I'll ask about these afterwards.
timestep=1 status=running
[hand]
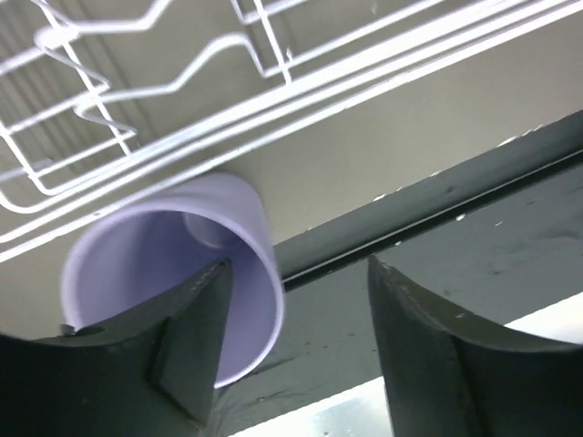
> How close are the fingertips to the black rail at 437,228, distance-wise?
17.5 centimeters.
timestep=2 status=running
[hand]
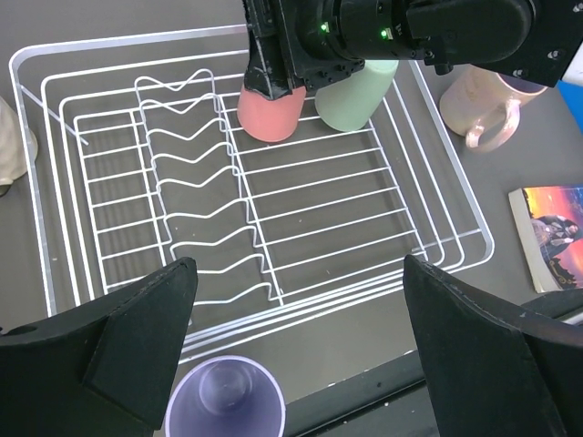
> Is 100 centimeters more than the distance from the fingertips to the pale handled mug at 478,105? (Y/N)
Y.
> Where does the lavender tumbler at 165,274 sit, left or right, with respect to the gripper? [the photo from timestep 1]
Left.
